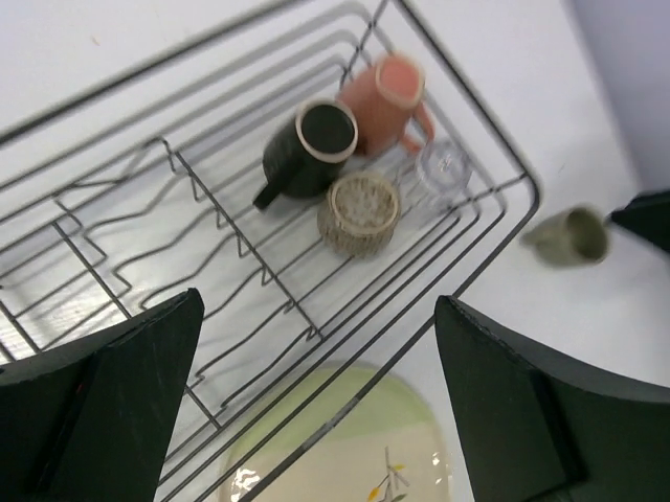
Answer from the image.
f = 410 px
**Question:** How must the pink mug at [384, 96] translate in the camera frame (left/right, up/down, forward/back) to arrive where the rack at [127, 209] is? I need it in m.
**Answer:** left: 0.217 m; down: 0.087 m; forward: 0.025 m

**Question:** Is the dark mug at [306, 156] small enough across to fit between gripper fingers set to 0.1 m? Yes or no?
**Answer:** yes

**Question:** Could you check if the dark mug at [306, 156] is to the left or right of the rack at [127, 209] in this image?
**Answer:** right

